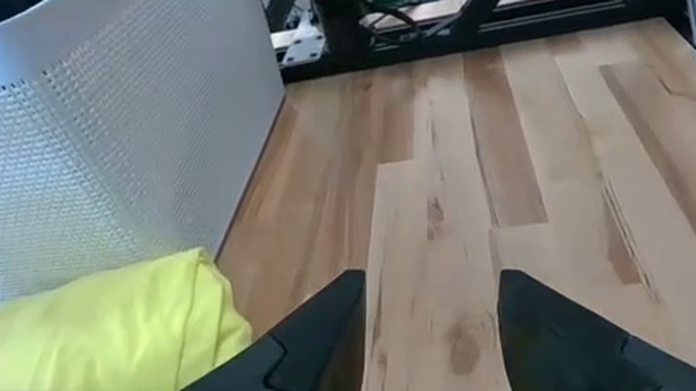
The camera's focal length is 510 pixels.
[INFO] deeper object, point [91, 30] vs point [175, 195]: point [175, 195]
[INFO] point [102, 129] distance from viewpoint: 310 mm
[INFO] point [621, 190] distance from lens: 360 mm
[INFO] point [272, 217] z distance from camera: 449 mm
